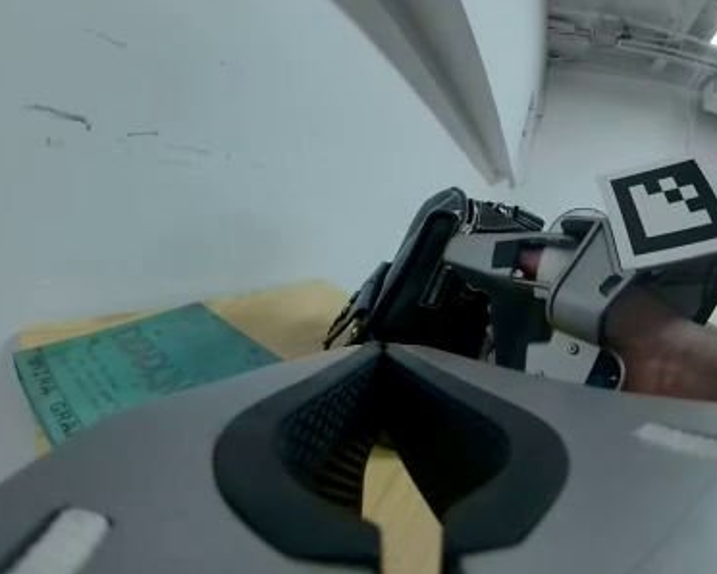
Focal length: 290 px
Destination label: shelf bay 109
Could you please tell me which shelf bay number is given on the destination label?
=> The destination label gives shelf bay 109.
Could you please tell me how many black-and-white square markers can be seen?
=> Just one
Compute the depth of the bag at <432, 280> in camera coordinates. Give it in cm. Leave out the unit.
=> 27.5
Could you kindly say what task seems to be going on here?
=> Someone seems to be using hand-held grippers to handle a black bag.
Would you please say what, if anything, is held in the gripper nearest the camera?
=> It does not appear to be holding anything.
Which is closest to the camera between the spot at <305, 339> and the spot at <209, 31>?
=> spot at <209, 31>
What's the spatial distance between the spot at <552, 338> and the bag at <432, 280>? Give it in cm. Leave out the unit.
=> 14.2
